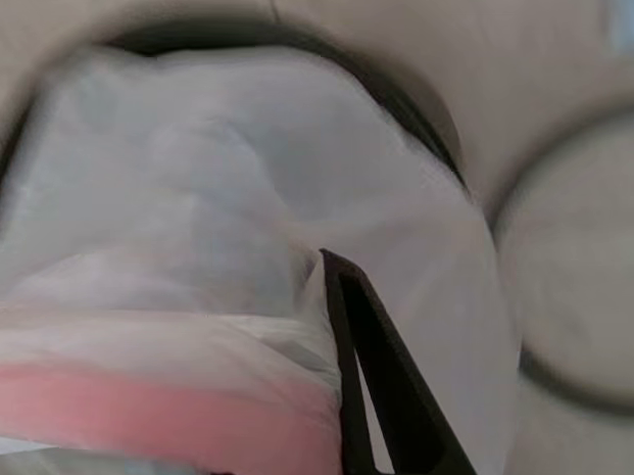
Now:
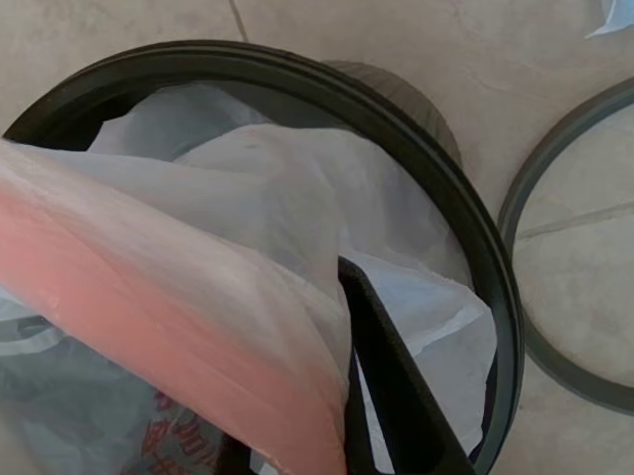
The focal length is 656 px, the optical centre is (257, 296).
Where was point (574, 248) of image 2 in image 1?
[553, 249]
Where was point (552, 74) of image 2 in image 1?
[556, 80]
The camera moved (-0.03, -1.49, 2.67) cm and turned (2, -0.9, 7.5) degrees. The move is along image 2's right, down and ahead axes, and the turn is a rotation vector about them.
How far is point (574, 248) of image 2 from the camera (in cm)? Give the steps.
In image 1: (553, 249)
Lens distortion: small
Without the rotation = (553, 249) rotated by (-2, 0.9, -7.5) degrees = (557, 233)
Disparity in x = 557 − 574 = -17 px
Pixels from centre = 557 − 257 = 300 px
Depth = (focal length × move right − pixels from centre × move ahead) / disparity = (656 × (-0.03) − 300 × 2.67) / (-17) = (-19.68 − 801) / (-17) = -820.68 / (-17) = 48.3 cm
